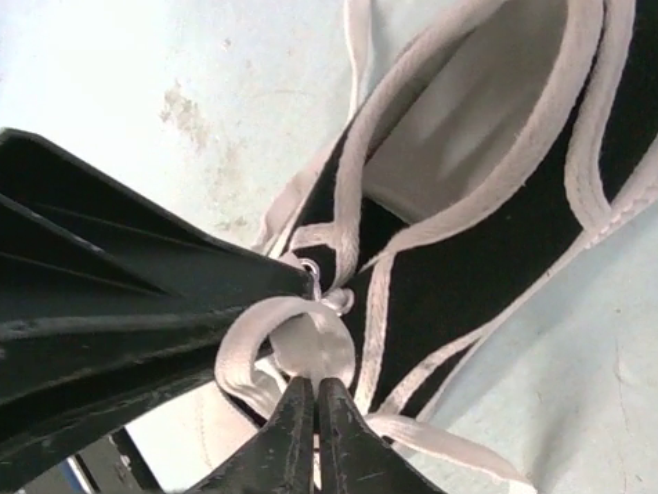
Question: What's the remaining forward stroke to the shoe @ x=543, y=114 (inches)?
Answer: 1.2

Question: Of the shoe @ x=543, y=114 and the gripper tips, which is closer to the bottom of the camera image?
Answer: the gripper tips

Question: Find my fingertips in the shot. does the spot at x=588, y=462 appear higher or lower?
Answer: lower

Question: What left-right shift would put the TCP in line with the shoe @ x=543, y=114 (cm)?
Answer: 4.8 right

